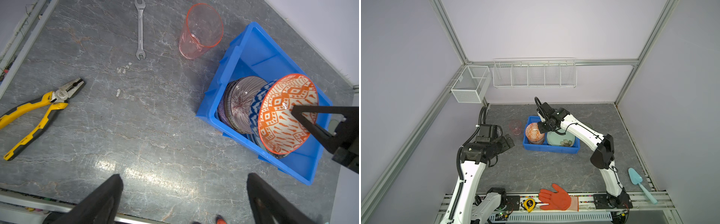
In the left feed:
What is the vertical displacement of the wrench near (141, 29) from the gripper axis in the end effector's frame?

Up by 11.5 centimeters

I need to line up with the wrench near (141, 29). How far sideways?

Left by 9.4 centimeters

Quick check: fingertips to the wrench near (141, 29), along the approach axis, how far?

29.3 centimeters

